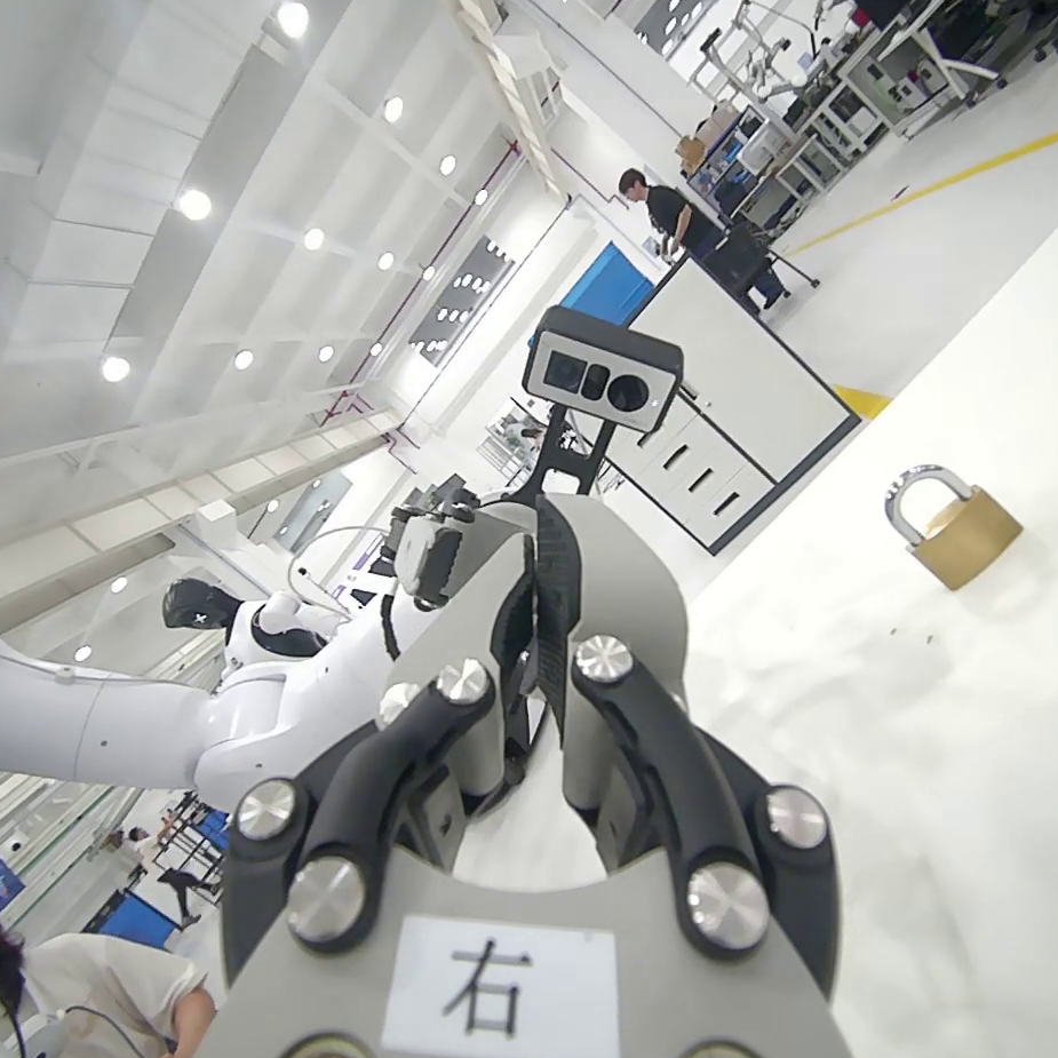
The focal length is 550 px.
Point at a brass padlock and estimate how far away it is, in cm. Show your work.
Pixel: (968, 533)
Endpoints: (913, 554), (976, 487)
Apparent size = sqrt((976 - 913)**2 + (554 - 487)**2) = 92 px
Real size ~ 4.2 cm
Depth = focal length * real size / apparent size = 550 * 4.2 / 92 = 25.1 cm
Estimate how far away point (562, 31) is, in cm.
453.1
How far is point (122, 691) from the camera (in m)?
0.452
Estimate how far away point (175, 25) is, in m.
2.630
